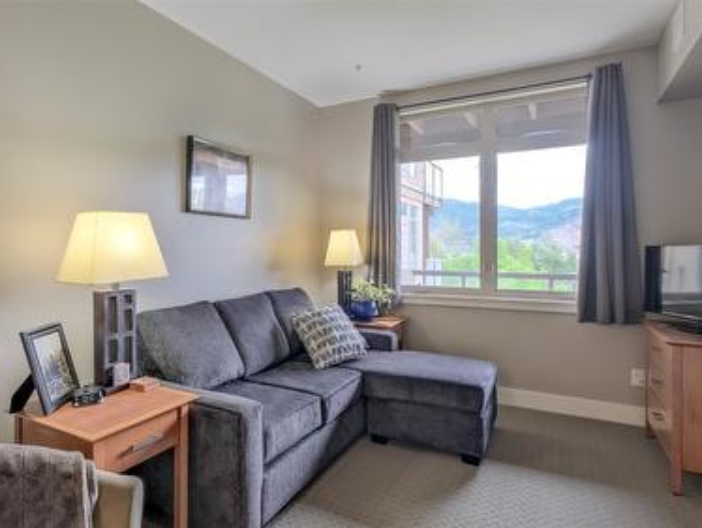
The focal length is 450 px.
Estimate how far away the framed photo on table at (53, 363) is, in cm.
164.5
